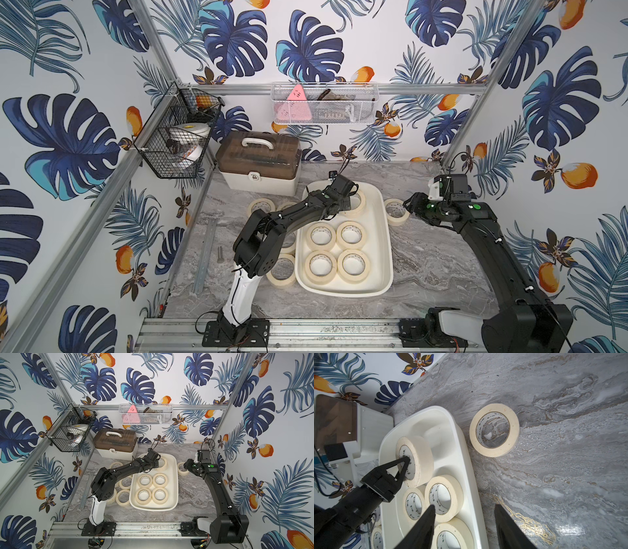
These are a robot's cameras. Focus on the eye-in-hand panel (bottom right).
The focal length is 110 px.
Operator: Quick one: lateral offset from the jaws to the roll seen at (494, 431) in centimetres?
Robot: right 7.2
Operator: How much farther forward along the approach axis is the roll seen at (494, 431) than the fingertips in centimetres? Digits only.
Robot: 21.7
